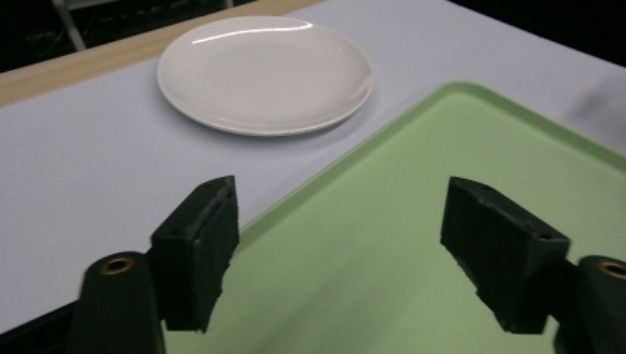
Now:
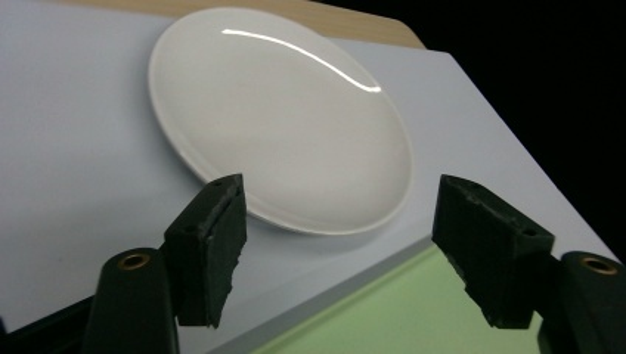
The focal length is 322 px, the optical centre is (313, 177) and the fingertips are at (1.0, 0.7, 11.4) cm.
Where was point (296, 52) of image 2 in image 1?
[251, 33]
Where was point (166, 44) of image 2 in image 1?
[163, 68]
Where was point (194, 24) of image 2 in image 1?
[174, 48]
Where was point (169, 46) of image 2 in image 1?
[165, 69]
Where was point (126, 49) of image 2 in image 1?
[141, 84]
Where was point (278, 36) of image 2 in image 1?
[235, 29]
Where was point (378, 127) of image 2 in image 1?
[337, 55]
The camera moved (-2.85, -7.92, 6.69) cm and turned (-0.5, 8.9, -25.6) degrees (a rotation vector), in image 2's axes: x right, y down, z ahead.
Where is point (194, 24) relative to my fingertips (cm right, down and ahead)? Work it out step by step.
In image 1: (174, 48)
Lens distortion: small
With the camera's turn undone = (174, 48) rotated by (0.5, -8.9, 25.6) degrees = (189, -26)
Disparity in y = -26 − 24 = -50 px
Pixels from centre = -26 − 177 = -203 px
Depth = (focal length × move down − pixels from centre × move ahead) ÷ disparity = (322 × (-7.92) − (-203) × 6.69) ÷ (-50) = (-2550.24 − (-1358.07)) ÷ (-50) = -1192.17 ÷ (-50) = 23.8 cm
Right of the camera = (x − centre x) × depth ÷ focal length = (194 − 313) × 23.8 ÷ 322 = -8.8 cm
Down from the camera = (y − centre y) × depth ÷ focal length = (24 − 177) × 23.8 ÷ 322 = -11.3 cm
Offset = (right, down, depth) − fingertips = (-8.8, -11.3, 23.8) − (1.0, 0.7, 11.4) = (-9.8, -12.0, 12.4) cm
Would closing now pinch that exact spot? no
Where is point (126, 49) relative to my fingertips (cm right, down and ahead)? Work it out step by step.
In image 1: (141, 84)
Lens distortion: small
With the camera's turn undone = (141, 84) rotated by (0.5, -8.9, 25.6) degrees = (137, -10)
Disparity in y = -10 − 49 = -59 px
Pixels from centre = -10 − 177 = -187 px
Depth = (focal length × move down − pixels from centre × move ahead) ÷ disparity = (322 × (-7.92) − (-187) × 6.69) ÷ (-59) = (-2550.24 − (-1251.03)) ÷ (-59) = -1299.21 ÷ (-59) = 22.0 cm
Right of the camera ≈ -12.9 cm
Down from the camera ≈ -8.9 cm
Offset = (right, down, depth) − fingertips = (-12.9, -8.9, 22.0) − (1.0, 0.7, 11.4) = (-13.9, -9.6, 10.6) cm
Would closing now pinch that exact spot? no
